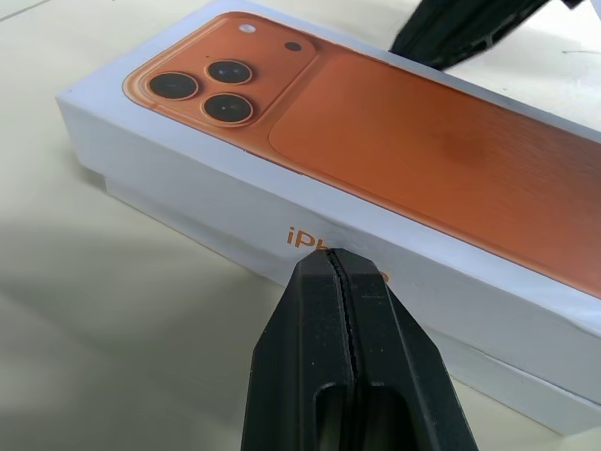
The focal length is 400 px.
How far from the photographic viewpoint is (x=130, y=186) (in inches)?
4.74

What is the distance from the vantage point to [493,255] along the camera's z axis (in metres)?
0.089

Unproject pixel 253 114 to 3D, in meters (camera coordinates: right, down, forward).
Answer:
(-0.013, -0.031, 0.111)

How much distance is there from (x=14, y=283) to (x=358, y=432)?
103 mm

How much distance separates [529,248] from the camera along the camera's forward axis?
93 mm

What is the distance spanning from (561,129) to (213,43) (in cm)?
12.1

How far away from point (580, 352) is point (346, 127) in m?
0.078

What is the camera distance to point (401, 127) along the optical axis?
0.386 ft

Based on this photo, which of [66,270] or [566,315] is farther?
[66,270]

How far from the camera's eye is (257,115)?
111 mm

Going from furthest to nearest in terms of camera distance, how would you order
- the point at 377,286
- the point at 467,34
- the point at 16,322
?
the point at 467,34
the point at 16,322
the point at 377,286

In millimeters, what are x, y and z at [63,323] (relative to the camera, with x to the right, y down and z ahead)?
(-64, 27, 105)

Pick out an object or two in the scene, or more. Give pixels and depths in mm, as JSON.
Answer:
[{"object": "white box", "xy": [493, 371], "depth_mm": 104}]

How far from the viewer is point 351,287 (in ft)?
0.238

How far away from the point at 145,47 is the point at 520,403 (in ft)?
0.515

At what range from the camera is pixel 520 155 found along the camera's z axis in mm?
118

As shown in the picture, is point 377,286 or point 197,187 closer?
point 377,286

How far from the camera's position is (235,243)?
11.9 cm
